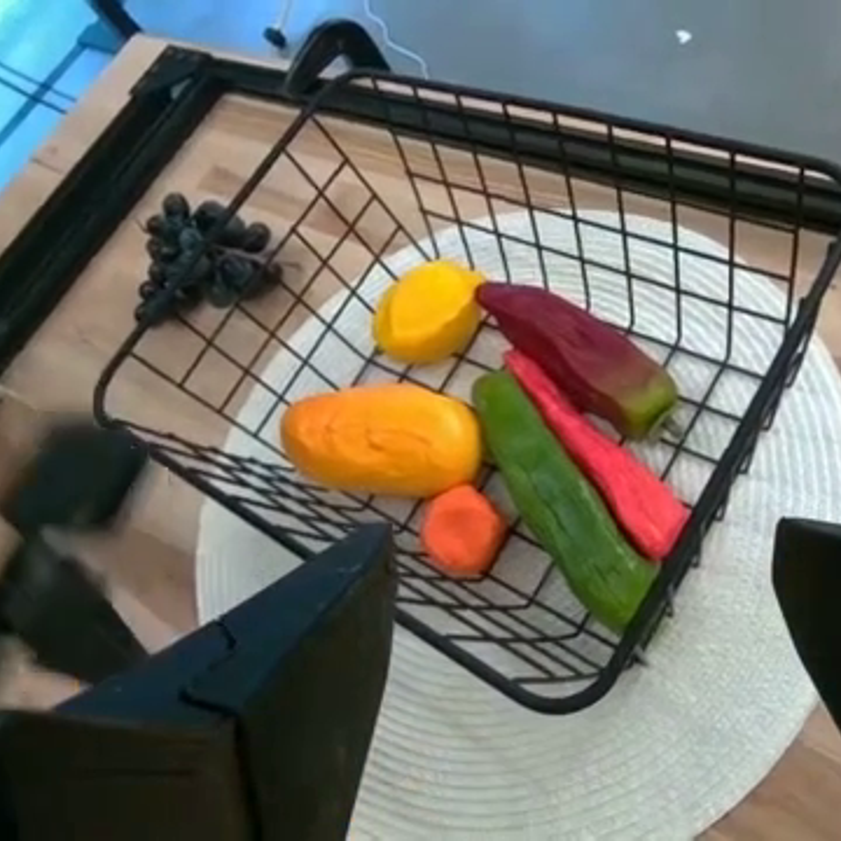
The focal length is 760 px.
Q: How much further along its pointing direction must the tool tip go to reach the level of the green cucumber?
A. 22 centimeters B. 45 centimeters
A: A
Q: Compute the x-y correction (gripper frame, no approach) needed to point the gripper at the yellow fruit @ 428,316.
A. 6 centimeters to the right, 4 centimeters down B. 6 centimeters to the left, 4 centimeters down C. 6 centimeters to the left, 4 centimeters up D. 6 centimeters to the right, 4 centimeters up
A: B
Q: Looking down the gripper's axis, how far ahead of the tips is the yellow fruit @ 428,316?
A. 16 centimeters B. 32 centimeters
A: B
